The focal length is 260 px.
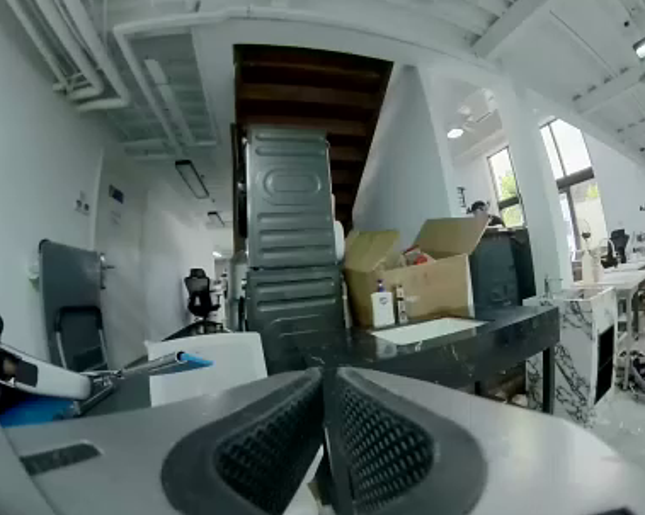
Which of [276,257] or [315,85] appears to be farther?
[315,85]

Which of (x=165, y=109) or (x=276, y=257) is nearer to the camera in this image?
(x=276, y=257)

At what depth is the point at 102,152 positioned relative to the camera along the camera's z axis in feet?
6.407

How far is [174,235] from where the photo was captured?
4.167 m

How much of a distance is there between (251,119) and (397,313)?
2028 millimetres

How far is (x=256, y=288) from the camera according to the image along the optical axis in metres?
1.339

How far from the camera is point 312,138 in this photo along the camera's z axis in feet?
4.856

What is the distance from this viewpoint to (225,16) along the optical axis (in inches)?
45.55

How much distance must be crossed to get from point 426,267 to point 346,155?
1.711 metres

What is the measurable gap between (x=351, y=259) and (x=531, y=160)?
1783 mm

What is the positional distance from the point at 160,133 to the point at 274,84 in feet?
4.723

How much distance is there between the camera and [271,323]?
1344 millimetres

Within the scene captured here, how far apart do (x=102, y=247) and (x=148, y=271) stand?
112.5cm

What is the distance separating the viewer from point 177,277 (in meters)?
4.295

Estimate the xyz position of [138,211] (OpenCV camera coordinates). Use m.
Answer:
(-2.345, -0.555, 2.848)

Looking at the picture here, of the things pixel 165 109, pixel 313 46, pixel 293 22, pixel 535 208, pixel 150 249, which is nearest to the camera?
pixel 293 22

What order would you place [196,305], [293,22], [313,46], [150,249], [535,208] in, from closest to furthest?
[293,22], [313,46], [535,208], [150,249], [196,305]

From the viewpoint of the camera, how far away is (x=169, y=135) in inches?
88.74

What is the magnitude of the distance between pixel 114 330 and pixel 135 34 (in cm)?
259.6

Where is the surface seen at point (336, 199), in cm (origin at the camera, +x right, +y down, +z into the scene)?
(16.2, -69.0, 300.4)

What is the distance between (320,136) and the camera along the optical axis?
4.908ft

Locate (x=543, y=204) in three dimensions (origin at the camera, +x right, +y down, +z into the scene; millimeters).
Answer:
(1787, -402, 1656)

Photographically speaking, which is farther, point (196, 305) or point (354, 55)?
point (196, 305)
